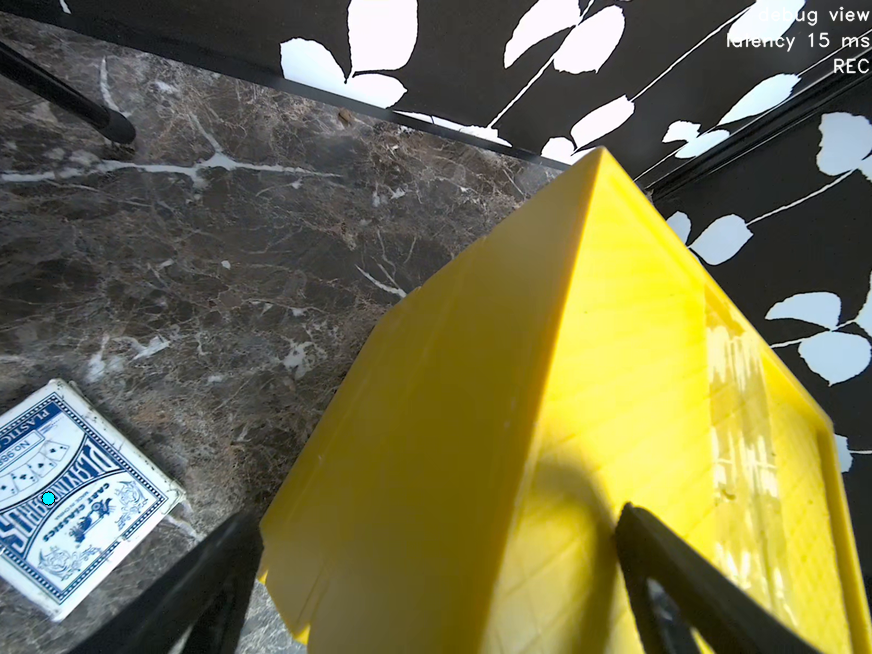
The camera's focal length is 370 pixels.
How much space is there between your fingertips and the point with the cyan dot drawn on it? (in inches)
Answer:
Roughly 8.5 inches.
